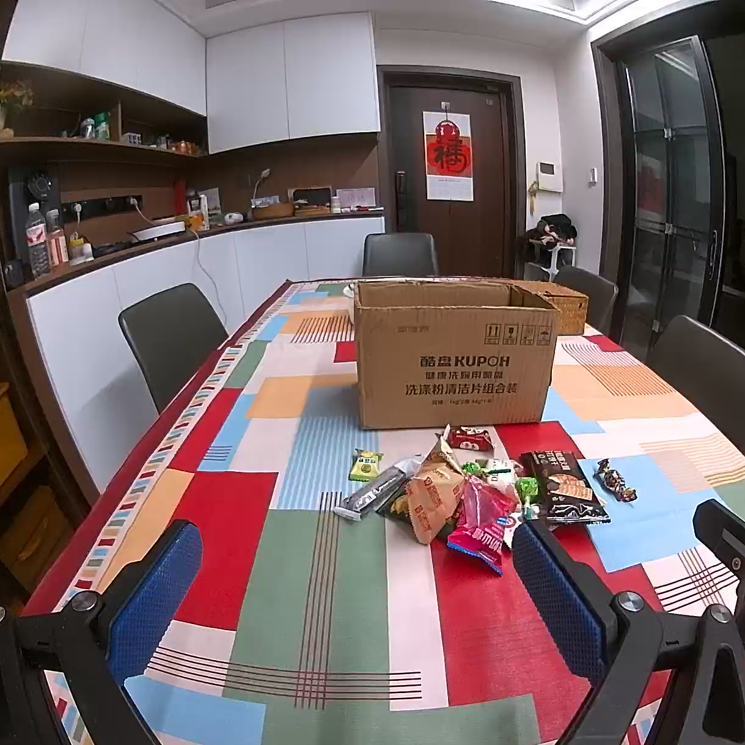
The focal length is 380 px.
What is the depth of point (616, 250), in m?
1.546
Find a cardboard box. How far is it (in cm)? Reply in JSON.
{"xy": [444, 351], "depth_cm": 38.4}
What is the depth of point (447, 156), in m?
2.033
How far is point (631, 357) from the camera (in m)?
0.611
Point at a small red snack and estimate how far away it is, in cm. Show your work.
Position in the image: (461, 437)
Edge pixels: (449, 436), (491, 441)
Span in the image = sqrt((491 - 449)**2 + (441 - 436)**2) = 42 px
True span ~ 4.6 cm
Distance from the camera = focal length * true span / span in the image = 380 * 4.6 / 42 = 41.6 cm
